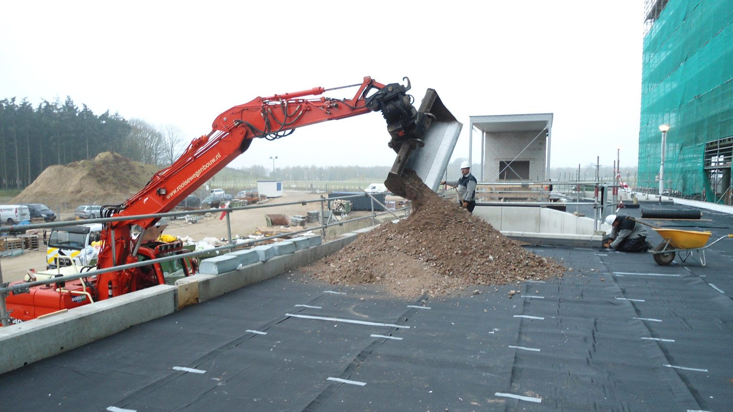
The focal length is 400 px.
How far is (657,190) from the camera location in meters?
27.8

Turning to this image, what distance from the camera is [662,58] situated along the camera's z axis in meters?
27.6

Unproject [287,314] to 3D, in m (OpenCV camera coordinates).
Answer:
(-0.87, 1.21, 4.45)

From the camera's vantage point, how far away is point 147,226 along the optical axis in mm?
5891

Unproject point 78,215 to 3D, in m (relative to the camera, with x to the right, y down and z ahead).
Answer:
(-19.78, 0.67, 27.55)

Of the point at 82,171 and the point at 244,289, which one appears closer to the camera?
the point at 244,289

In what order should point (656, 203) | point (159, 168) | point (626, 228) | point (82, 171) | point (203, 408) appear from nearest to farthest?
point (203, 408), point (626, 228), point (656, 203), point (82, 171), point (159, 168)

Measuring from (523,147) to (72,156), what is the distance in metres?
57.5

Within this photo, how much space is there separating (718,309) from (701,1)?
79.7 feet

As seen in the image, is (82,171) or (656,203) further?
(82,171)

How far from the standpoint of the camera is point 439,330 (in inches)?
157

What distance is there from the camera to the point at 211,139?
20.8ft

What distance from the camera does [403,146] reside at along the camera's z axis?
6805mm

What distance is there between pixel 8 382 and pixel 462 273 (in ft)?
16.4

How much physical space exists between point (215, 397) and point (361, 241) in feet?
15.3

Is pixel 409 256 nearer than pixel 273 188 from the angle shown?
Yes

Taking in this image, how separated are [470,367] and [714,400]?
1591 mm

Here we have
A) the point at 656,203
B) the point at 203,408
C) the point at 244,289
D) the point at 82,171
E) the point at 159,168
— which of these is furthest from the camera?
the point at 159,168

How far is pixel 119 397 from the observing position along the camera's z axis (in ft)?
9.07

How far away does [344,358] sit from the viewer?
3338 millimetres

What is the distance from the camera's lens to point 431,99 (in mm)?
7125

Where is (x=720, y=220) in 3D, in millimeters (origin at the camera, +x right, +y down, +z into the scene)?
(12145, 499, 13727)

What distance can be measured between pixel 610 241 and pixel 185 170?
27.3 ft
